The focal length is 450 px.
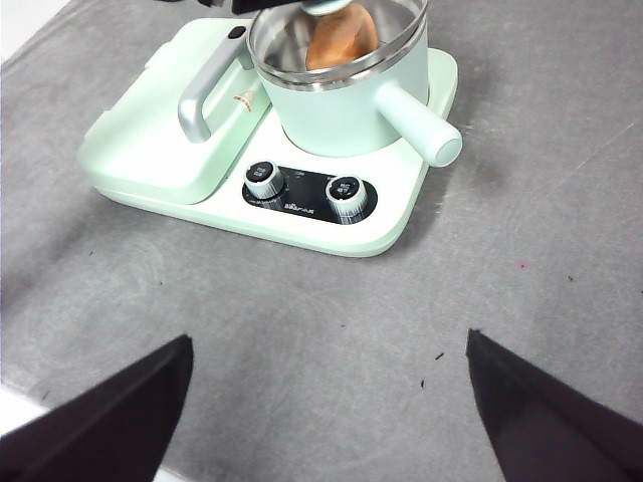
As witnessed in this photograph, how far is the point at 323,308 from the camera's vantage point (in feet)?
1.337

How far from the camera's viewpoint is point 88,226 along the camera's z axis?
0.535 metres

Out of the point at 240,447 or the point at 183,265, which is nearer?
the point at 240,447

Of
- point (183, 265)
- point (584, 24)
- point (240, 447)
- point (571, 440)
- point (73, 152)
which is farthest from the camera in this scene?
point (73, 152)

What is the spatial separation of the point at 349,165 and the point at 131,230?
0.267m

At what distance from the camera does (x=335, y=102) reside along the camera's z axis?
1.215 feet

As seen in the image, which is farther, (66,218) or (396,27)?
(66,218)

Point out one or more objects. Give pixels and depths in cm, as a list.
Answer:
- potato (342, 35): 38.6 cm
- steamer (347, 95): 36.5 cm
- grey table (301, 331): 40.0 cm

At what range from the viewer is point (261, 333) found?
408 mm

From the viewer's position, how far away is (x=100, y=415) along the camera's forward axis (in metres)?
0.081

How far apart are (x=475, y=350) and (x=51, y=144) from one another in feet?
2.304

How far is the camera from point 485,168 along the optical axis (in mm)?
453

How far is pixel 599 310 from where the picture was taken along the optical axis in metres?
0.354

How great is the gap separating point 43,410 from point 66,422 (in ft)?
1.374

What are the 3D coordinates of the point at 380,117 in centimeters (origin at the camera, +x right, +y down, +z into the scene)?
(4.3, -10.4, 38.9)

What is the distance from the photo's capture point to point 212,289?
0.446 metres

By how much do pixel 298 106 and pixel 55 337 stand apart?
0.334 m

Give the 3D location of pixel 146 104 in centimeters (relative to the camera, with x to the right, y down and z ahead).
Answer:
(-19.7, -14.5, 48.8)
